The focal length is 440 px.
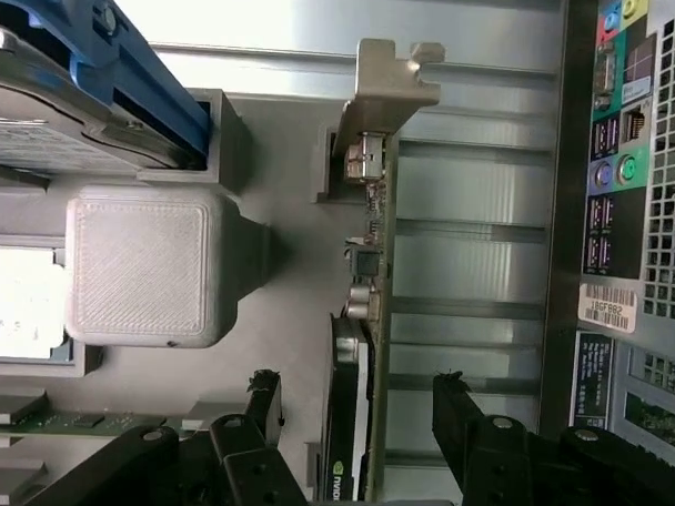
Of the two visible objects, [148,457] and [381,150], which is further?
[381,150]

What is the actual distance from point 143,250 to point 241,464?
4.5 cm

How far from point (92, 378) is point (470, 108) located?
231 mm

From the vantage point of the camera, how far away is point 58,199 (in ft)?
0.68

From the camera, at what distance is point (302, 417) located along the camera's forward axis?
0.22m

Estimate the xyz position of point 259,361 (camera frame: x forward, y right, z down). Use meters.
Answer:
(0.216, -0.039, 0.054)

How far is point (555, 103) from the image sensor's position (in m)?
0.21

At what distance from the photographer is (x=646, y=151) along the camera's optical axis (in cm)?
17.1

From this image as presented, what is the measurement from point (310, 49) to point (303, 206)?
0.08 m

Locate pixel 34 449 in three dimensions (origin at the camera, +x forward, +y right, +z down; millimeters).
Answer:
(211, -149, 97)

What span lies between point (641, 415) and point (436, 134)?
0.16 m

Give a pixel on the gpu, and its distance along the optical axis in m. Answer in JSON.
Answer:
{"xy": [375, 260], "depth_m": 0.143}

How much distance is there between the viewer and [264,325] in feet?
0.71

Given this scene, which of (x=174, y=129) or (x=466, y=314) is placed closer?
(x=174, y=129)

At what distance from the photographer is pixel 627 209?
18.0 centimetres

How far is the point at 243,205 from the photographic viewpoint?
0.706 feet

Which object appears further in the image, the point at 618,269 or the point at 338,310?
the point at 338,310

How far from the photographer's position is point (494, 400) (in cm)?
22.4
